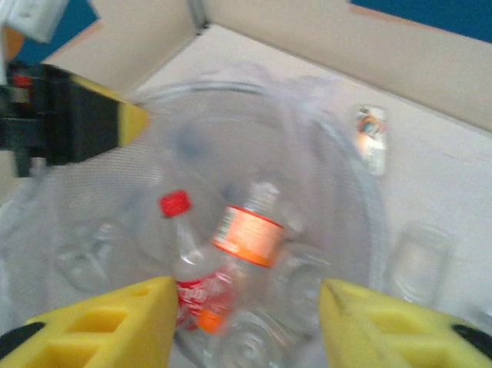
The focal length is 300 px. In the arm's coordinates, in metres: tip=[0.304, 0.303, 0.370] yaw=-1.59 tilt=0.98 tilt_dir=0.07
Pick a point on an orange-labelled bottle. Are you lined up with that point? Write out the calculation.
Orange-labelled bottle: pixel (249, 234)
Going straight down, the gripper lands at: (272, 325)
Error right in the image ≈ -0.018 m
Error up in the image ≈ 0.074 m
Image right, in the arm's axes = (cos(yaw), sin(yaw)) = (cos(-1.59), sin(-1.59)) = (-0.019, -1.000)
Image up, in the arm's axes = (-sin(yaw), cos(yaw)) = (1.000, -0.019)
Move = error right × image right + error up × image up = -0.018 × (-0.019, -1.000) + 0.074 × (1.000, -0.019) = (0.074, 0.017) m
Target = tip + move = (0.304, 0.303) + (0.074, 0.017) = (0.378, 0.320) m
Length of the move = √(0.074² + 0.017²) = 0.076 m
Lined up (within 0.02 m)? 0.076 ≥ 0.02, so no
